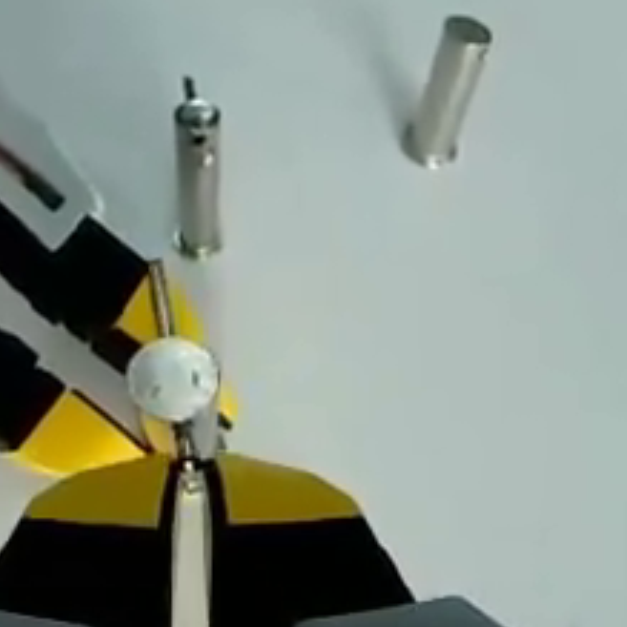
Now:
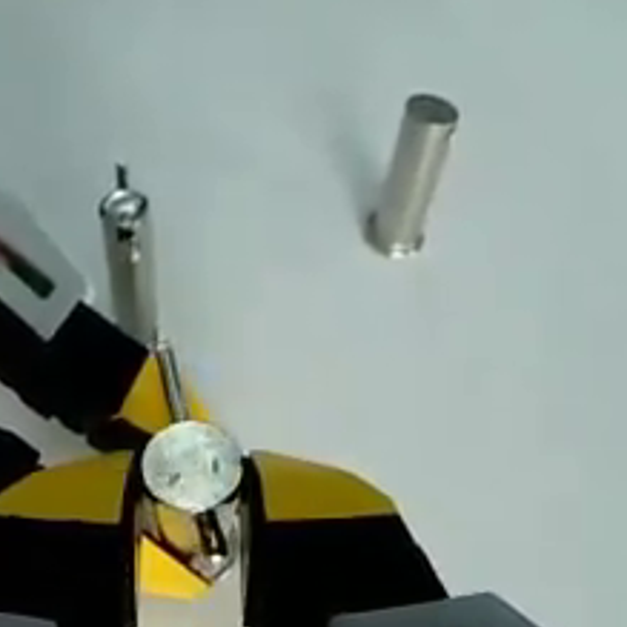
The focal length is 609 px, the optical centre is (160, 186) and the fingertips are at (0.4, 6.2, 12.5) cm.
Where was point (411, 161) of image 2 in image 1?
[448, 78]
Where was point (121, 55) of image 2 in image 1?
out of view
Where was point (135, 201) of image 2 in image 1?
[210, 109]
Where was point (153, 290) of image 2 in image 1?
[217, 194]
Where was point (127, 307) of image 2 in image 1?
[187, 210]
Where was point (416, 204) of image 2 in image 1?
[451, 119]
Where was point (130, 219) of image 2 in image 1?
[205, 125]
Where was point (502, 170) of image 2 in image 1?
[528, 92]
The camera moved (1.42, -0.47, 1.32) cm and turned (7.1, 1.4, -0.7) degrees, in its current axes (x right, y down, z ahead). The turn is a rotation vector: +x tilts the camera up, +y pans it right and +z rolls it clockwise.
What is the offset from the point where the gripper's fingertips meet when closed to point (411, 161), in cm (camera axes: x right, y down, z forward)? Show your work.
Match in image 1: (448, 78)
Lens distortion: too large to triangulate
Depth by eye ≈ 20.2 cm
Right of the camera ≈ 8.8 cm
Down from the camera ≈ -0.9 cm
Offset = (right, down, depth) - fingertips = (8.8, -0.9, 20.2) - (0.4, 6.2, 12.5) = (8.4, -7.1, 7.7) cm
Between the fingers? no
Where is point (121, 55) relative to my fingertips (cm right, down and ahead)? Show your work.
Match in image 1: out of view, so can't triangulate
Depth by eye ≈ 34.9 cm
Right of the camera ≈ -2.3 cm
Down from the camera ≈ -7.7 cm
Offset = (right, down, depth) - fingertips = (-2.3, -7.7, 34.9) - (0.4, 6.2, 12.5) = (-2.7, -13.9, 22.4) cm
Between the fingers? no
